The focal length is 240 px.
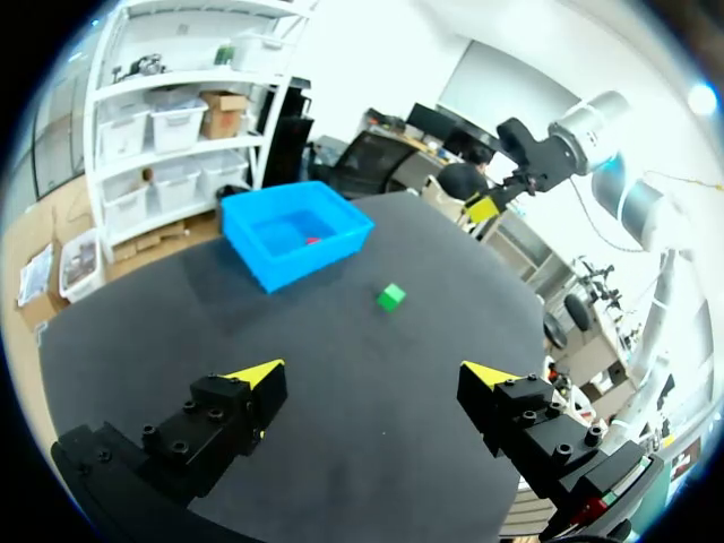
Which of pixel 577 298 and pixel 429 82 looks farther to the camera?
pixel 429 82

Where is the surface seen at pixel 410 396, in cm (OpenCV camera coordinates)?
(5.3, 16.7, 30.1)

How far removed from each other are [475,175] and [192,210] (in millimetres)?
2083

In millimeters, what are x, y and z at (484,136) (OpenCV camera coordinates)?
(1509, -1886, 2546)

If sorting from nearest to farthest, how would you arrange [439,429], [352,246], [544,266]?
[439,429] < [352,246] < [544,266]

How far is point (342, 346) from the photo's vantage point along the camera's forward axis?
316mm

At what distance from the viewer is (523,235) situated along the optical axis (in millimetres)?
2511

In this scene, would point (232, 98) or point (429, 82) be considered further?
point (429, 82)

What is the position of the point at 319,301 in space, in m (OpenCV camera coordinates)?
(-0.080, 0.037, 0.355)

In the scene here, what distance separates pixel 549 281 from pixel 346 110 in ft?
9.952

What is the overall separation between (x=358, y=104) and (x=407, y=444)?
272.2 cm

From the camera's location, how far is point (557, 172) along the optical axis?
0.733 ft

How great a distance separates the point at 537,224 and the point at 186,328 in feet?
9.984

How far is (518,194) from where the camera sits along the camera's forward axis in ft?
0.792

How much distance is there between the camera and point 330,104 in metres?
1.840

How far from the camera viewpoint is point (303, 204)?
1.579 feet

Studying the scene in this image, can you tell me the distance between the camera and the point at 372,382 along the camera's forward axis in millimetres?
294

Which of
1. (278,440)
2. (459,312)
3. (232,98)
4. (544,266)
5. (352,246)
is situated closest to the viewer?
(278,440)

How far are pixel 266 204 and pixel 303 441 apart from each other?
38.6 cm

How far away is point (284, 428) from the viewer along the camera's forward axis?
0.681ft

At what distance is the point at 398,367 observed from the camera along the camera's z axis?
12.99 inches

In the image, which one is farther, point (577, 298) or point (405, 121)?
point (405, 121)

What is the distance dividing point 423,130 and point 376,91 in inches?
34.31
